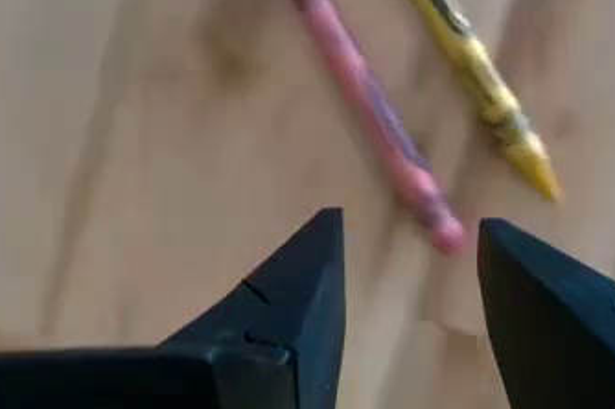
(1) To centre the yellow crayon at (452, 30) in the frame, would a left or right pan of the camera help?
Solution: Right.
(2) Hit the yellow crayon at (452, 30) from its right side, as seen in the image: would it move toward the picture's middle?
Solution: Yes.
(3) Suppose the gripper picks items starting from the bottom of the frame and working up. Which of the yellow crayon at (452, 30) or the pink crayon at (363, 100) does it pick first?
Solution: The pink crayon.
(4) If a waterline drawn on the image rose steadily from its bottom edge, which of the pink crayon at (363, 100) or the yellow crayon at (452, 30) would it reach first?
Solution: The pink crayon.
